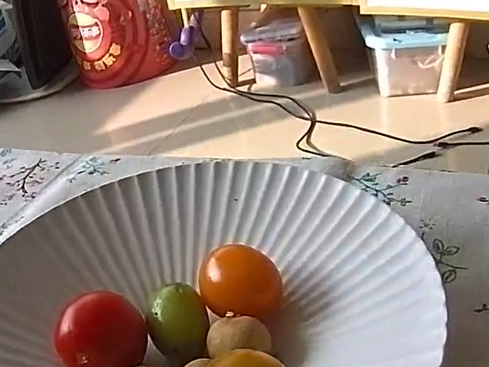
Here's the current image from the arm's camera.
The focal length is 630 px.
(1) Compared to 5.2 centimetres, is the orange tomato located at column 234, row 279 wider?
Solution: No.
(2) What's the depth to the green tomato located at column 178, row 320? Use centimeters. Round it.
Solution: Around 24 centimetres.
